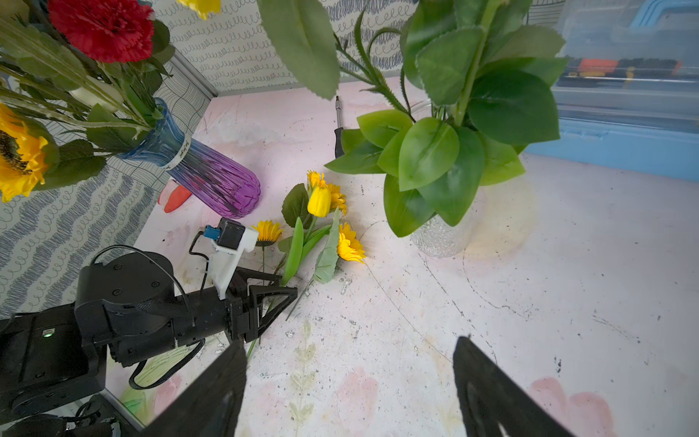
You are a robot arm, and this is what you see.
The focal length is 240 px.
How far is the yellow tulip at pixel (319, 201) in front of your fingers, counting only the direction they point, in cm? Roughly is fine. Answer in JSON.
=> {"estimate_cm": 28}
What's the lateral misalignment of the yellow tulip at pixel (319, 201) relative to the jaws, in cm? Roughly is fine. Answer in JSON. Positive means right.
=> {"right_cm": -4}
